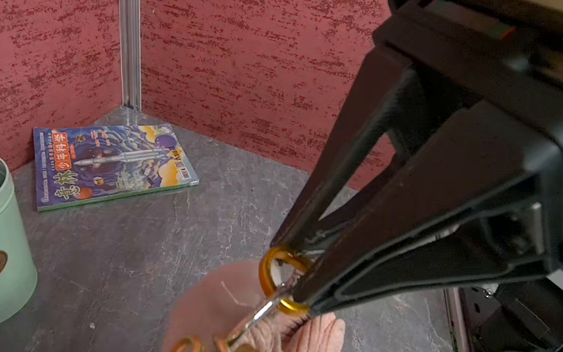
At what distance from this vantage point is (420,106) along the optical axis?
125mm

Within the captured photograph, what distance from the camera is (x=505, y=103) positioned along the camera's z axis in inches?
3.72

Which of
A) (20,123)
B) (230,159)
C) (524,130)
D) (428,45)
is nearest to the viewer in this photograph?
(524,130)

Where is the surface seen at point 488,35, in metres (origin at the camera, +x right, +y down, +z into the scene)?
(0.057, -0.037, 0.107)

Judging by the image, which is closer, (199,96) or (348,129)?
(348,129)

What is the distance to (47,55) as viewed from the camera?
0.550m

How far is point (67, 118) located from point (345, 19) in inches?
22.34

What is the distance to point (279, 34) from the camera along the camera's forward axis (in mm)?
678

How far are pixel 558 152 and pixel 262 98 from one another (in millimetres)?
691

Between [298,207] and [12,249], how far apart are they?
14.02 inches

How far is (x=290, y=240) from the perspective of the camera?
0.134 metres

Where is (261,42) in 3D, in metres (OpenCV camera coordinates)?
(-0.044, -0.252, 0.694)

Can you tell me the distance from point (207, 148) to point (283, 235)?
0.608 metres

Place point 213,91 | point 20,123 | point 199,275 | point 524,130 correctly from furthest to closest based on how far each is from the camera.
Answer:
point 213,91, point 20,123, point 199,275, point 524,130

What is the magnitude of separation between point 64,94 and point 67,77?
32 millimetres

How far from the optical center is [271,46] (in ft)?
2.272

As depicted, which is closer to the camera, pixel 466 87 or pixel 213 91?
pixel 466 87

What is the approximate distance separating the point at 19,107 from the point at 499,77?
0.663 m

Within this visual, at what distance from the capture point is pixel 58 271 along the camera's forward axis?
16.23 inches

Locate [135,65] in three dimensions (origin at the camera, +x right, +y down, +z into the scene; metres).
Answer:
(-0.347, -0.244, 0.769)

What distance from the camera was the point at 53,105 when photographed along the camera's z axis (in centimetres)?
59.7

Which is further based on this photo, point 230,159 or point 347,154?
point 230,159

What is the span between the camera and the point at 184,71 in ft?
2.504
